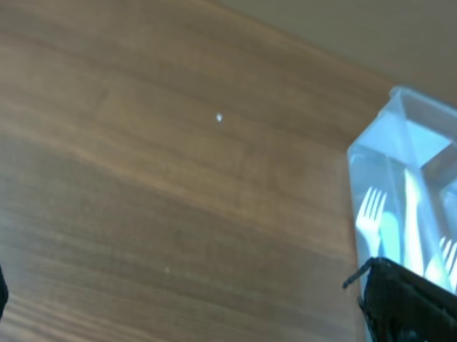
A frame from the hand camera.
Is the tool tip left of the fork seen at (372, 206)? yes
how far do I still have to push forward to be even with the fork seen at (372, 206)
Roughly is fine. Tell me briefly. 265 mm along the approach axis.
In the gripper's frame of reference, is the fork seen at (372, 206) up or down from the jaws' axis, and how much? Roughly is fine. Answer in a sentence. Move the gripper 170 mm down.
